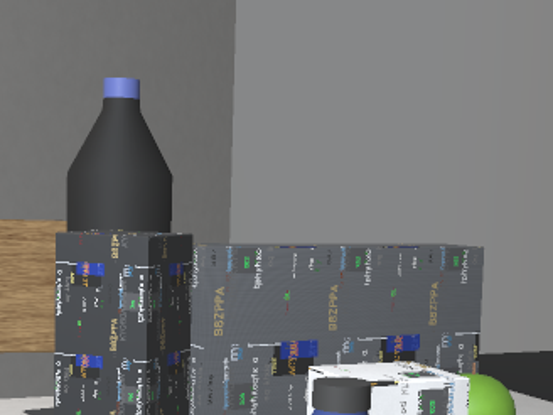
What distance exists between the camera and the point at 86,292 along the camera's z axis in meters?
0.73

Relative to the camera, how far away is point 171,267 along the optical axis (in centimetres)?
74.2

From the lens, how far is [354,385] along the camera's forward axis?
53.2cm

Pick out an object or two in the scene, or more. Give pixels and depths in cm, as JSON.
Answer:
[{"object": "box", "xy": [316, 323], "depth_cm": 89.1}]

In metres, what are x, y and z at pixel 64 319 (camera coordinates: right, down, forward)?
(-0.145, 0.077, 0.732)

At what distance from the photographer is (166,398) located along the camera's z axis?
29.12 inches

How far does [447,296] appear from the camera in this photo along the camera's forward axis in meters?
0.97

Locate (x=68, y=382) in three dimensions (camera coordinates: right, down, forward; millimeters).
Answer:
(-143, 120, 731)

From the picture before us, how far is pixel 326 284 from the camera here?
0.90 meters

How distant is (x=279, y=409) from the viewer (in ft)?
2.87

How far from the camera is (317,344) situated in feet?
2.93
